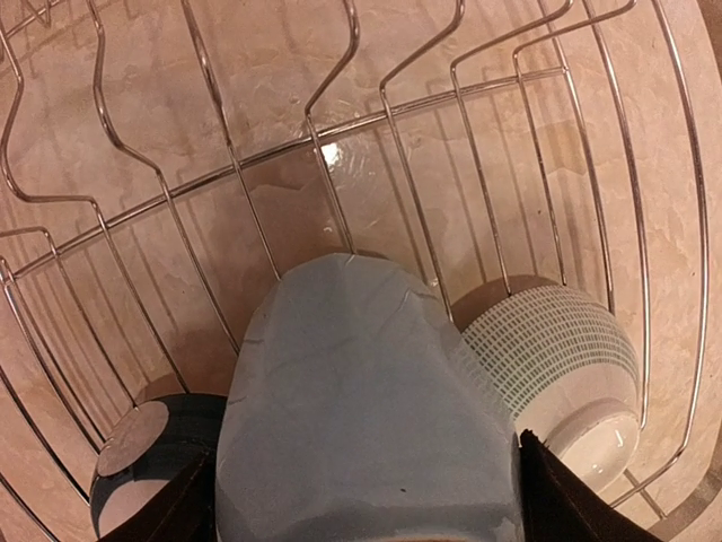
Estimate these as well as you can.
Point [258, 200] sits 171mm from the camera.
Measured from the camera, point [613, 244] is 202mm away.
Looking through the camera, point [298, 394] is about 78mm away.
